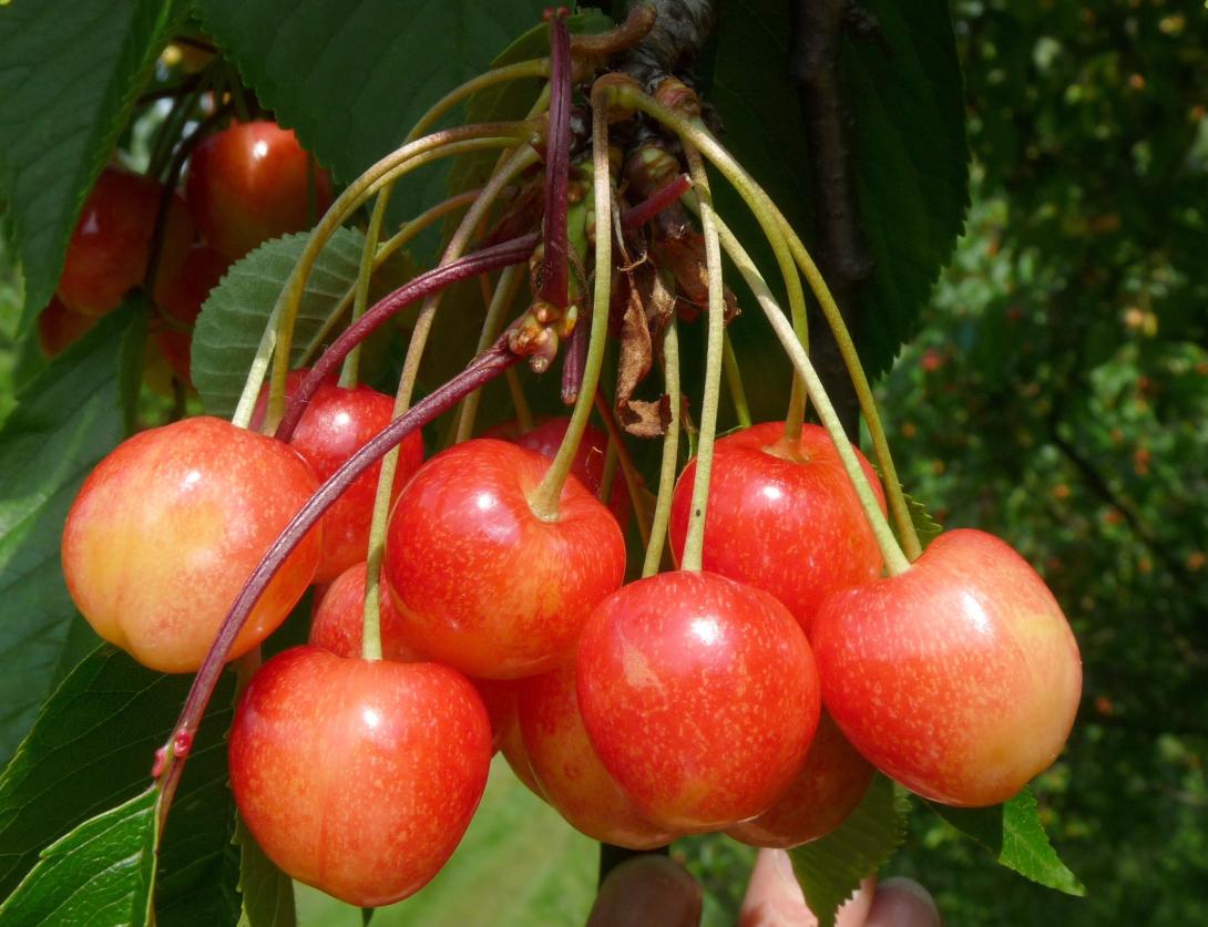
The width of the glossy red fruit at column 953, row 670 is 2.1 centimeters.
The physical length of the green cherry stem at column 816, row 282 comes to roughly 4.8 centimeters.
